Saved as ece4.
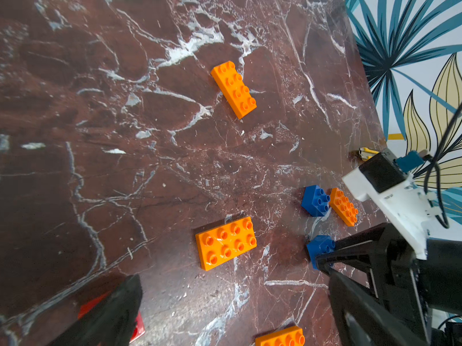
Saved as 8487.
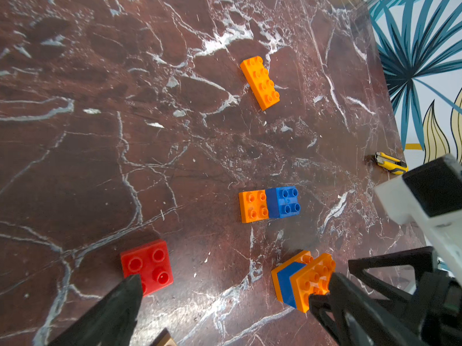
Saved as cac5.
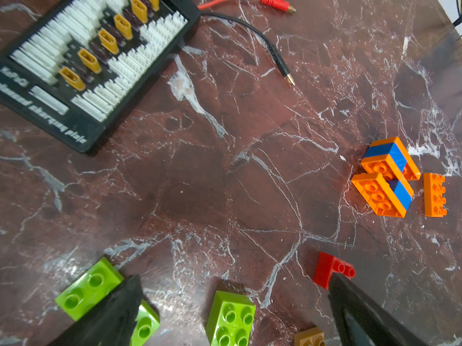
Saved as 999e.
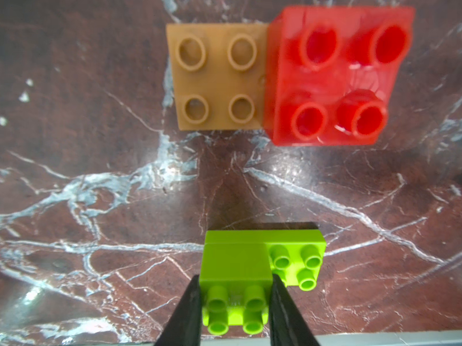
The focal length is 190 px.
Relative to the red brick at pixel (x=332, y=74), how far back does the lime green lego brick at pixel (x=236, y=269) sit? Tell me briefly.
Roughly 3.8 centimetres.
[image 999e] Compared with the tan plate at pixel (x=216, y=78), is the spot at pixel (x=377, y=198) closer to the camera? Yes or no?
No
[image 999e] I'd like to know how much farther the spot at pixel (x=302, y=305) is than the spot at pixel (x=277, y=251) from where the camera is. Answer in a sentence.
The spot at pixel (x=302, y=305) is farther by 4.0 centimetres.
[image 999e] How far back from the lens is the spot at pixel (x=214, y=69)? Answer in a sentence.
It's 6.5 centimetres away.
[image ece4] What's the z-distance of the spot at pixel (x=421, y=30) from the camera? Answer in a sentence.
That's 47.0 centimetres.
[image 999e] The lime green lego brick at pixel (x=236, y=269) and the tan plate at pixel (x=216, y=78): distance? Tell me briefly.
Approximately 7.4 centimetres.
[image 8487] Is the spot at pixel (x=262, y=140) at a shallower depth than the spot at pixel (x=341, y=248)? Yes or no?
Yes
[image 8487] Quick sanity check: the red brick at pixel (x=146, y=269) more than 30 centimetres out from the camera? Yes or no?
No
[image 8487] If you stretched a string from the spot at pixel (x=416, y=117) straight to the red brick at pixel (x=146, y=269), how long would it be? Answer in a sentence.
It's about 72.7 centimetres.
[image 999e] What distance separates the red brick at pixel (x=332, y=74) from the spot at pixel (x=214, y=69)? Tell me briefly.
Best guess: 3.7 centimetres.
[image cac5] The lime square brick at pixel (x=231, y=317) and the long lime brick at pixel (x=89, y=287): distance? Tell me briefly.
About 10.3 centimetres, straight-line.
